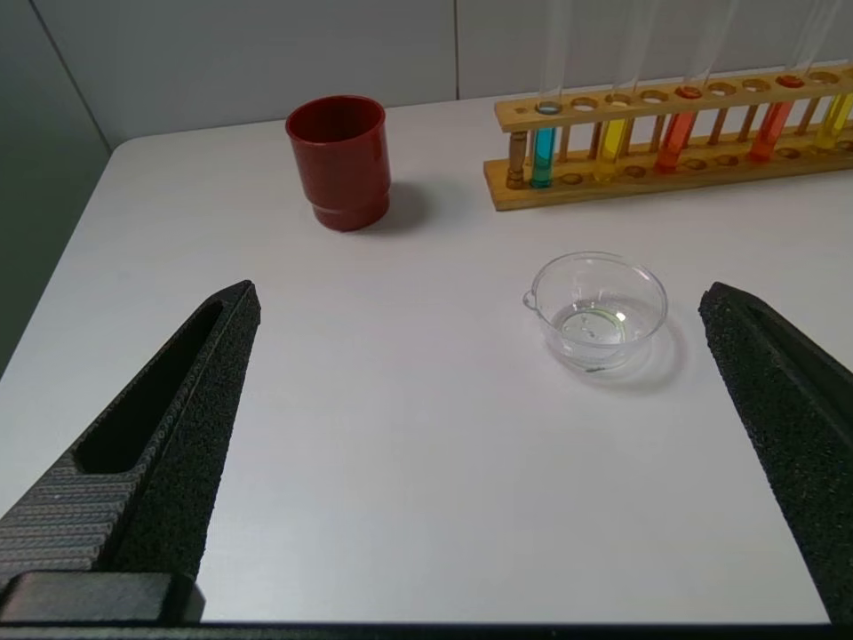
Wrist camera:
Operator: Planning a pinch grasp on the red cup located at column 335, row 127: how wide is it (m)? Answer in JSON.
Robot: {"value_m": 0.074}
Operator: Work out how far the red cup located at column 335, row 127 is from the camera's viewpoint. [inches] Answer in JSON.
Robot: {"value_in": 20.0}
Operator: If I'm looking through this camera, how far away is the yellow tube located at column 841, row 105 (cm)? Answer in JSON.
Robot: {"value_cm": 49.5}
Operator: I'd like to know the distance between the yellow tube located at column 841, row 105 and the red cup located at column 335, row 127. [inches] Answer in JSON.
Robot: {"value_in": 17.4}
